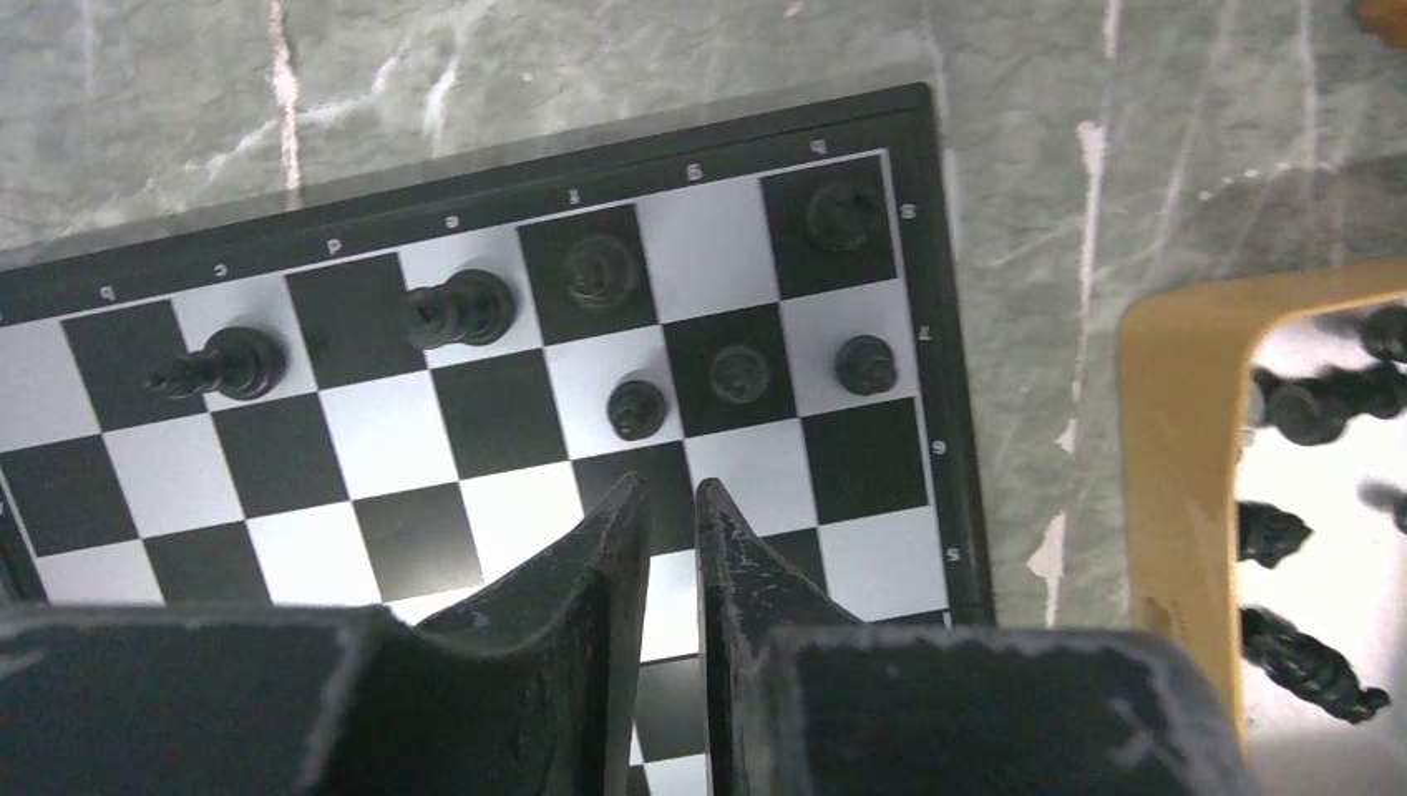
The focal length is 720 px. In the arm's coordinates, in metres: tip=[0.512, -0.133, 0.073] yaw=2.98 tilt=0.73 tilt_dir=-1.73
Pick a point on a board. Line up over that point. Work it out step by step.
Board: at (369, 488)
Where the gripper would land: (679, 440)
Offset right in the image ≈ -0.087 m
Offset up in the image ≈ -0.015 m
Image right, in the arm's axes = (cos(yaw), sin(yaw)) = (cos(2.98), sin(2.98)) = (-0.987, 0.161)
Image up, in the arm's axes = (-sin(yaw), cos(yaw)) = (-0.161, -0.987)
Move = offset right × image right + offset up × image up = -0.087 × (-0.987, 0.161) + (-0.015) × (-0.161, -0.987) = (0.088, 0.001) m
New position = tip + move = (0.512, -0.133) + (0.088, 0.001) = (0.600, -0.132) m
Distance to move = √(0.088² + 0.001²) = 0.088 m
Lined up already (within 0.02 m)? 0.088 ≥ 0.02, so no
